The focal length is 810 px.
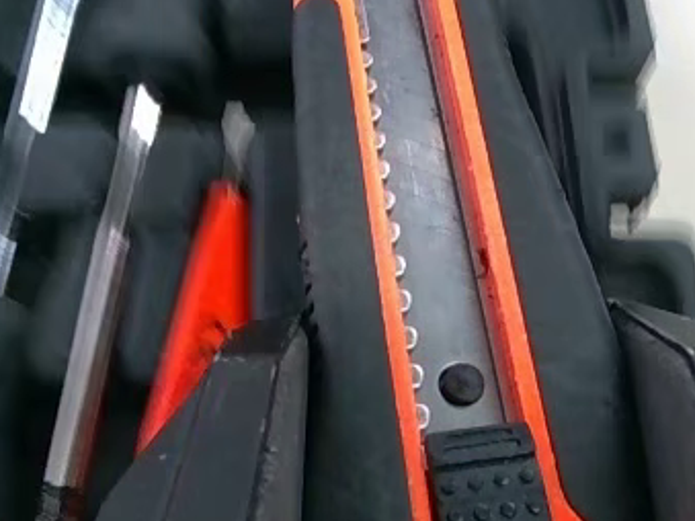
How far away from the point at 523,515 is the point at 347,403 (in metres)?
0.022

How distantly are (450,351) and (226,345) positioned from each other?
0.026 meters

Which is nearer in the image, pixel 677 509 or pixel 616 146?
pixel 677 509

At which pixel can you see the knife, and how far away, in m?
(427, 308), 0.096 m

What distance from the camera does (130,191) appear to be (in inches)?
5.83

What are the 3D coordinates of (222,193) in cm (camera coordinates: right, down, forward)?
(-2.2, -1.2, 14.6)

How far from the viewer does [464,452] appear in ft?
0.268

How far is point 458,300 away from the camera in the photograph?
0.314 ft

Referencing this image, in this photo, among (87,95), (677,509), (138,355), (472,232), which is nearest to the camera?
(677,509)

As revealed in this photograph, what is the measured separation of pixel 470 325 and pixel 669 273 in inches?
1.92

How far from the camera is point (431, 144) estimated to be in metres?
0.107

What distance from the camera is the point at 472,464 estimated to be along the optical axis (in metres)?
0.081

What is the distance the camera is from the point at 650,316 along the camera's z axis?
0.088 meters

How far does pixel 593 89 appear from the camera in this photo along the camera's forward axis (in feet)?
0.483

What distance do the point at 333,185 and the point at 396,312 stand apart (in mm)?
20

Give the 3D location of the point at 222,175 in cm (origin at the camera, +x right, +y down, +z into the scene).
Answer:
(-2.2, -1.5, 14.8)

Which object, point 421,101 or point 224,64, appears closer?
point 421,101

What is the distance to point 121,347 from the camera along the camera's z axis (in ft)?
0.448
